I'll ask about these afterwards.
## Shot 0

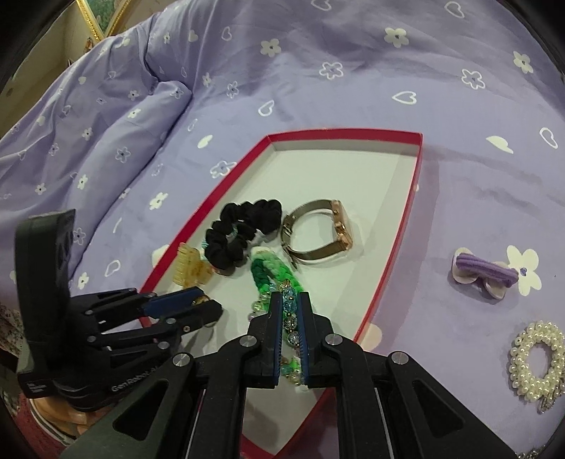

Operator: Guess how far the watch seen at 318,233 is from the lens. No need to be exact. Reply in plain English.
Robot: The distance between the lens and the watch seen at 318,233 is 18 cm.
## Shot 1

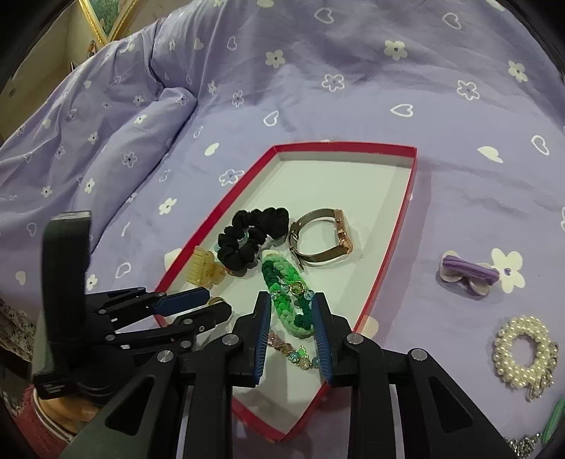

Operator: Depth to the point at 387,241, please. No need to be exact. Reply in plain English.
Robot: The distance between the lens and the point at 387,241 is 17 cm.
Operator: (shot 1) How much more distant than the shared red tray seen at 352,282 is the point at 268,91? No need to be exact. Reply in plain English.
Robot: From the viewpoint, the point at 268,91 is farther than the shared red tray seen at 352,282 by approximately 21 cm.
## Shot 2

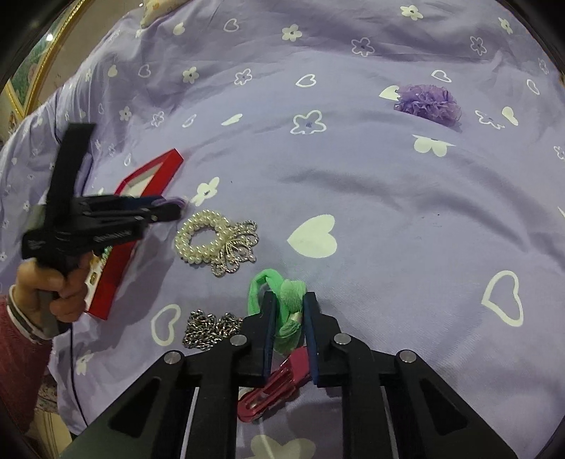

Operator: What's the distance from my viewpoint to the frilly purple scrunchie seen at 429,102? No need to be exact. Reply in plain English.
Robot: The photo places the frilly purple scrunchie seen at 429,102 at a depth of 16 cm.
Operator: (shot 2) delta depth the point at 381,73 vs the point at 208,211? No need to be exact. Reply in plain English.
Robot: With the point at 208,211 set to zero depth, the point at 381,73 sits at 5 cm.
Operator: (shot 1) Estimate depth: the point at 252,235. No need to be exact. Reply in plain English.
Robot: The estimated depth of the point at 252,235 from the camera is 21 cm.
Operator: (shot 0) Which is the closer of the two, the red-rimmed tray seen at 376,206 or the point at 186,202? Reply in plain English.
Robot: Comparing how far the red-rimmed tray seen at 376,206 and the point at 186,202 are from the camera, the nearer is the red-rimmed tray seen at 376,206.
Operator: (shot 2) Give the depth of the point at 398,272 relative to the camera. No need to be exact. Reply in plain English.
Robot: The point at 398,272 lies at roughly 12 cm from the camera.
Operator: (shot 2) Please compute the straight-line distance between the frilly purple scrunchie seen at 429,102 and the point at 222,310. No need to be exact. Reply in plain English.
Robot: The vector from the frilly purple scrunchie seen at 429,102 to the point at 222,310 has a length of 28 cm.
